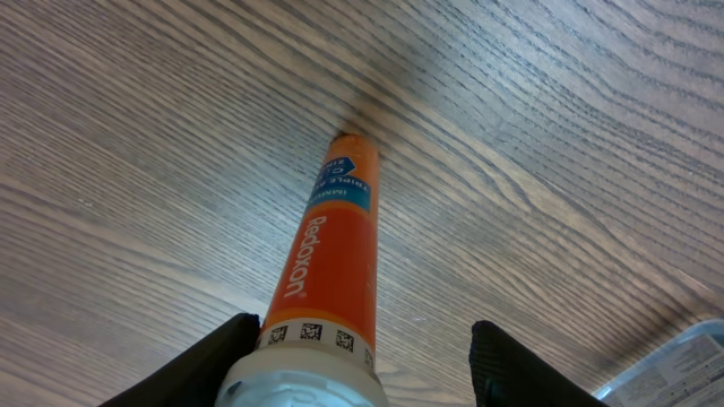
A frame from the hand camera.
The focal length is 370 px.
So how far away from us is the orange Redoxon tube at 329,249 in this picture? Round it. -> Around 4 inches.
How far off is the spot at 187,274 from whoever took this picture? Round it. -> Roughly 9 inches from the viewpoint.
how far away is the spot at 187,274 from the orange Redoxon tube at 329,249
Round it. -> 7 inches or so.
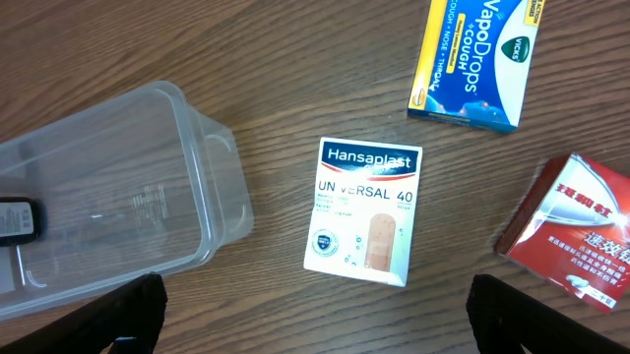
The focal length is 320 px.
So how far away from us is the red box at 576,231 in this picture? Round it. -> Around 9 inches.
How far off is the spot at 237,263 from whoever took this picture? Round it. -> Roughly 12 inches from the viewpoint.
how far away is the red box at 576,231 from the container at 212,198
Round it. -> 10 inches or so.
